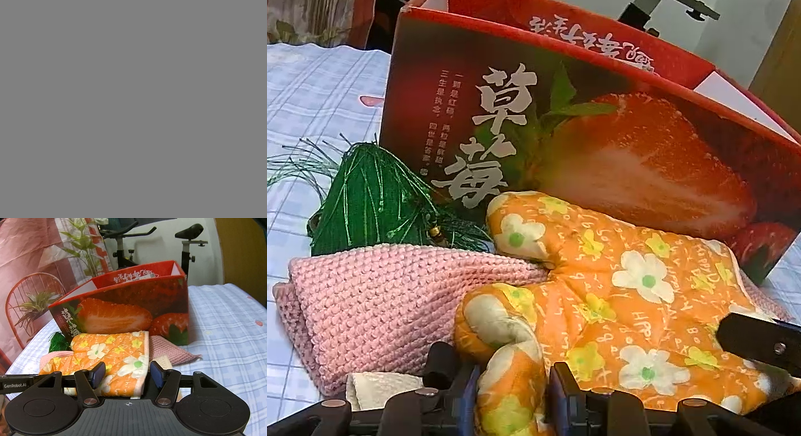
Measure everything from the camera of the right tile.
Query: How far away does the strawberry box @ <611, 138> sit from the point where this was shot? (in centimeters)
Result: 22.8
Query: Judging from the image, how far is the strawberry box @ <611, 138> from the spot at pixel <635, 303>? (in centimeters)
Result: 8.9
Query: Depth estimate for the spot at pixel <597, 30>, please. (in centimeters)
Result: 40.0
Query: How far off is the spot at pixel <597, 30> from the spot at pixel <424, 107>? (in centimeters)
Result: 26.3
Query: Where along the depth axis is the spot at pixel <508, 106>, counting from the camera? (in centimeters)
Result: 21.3
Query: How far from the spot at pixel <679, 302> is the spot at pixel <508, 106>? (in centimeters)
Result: 13.4
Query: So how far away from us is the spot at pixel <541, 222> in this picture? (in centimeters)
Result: 21.3
